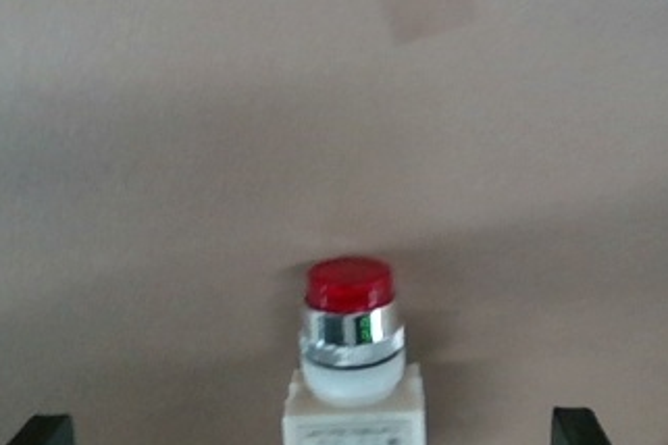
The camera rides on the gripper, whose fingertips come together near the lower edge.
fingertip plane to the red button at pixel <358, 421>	4.2 cm.
